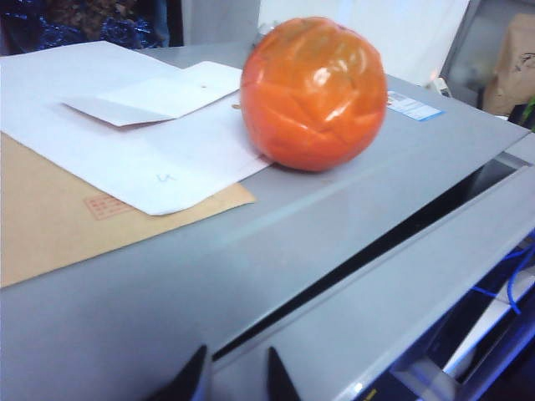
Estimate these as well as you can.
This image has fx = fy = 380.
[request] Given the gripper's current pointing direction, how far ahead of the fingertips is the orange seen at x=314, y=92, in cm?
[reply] approximately 10.3 centimeters
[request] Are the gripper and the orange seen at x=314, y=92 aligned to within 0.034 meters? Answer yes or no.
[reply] no
